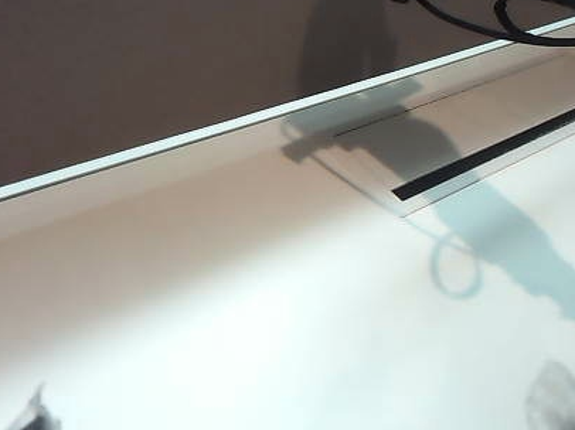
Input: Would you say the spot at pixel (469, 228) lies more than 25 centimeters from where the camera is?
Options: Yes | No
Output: Yes
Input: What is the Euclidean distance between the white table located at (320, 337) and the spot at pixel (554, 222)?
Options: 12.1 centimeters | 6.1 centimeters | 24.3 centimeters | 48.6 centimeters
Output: 24.3 centimeters
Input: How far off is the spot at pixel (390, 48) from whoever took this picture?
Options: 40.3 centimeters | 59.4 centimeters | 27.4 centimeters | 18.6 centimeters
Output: 59.4 centimeters
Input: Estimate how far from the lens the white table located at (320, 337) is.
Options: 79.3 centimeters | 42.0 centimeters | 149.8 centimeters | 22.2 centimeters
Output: 42.0 centimeters
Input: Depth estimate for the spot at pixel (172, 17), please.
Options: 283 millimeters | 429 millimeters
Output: 429 millimeters
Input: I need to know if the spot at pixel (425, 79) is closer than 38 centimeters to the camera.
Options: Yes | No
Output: No
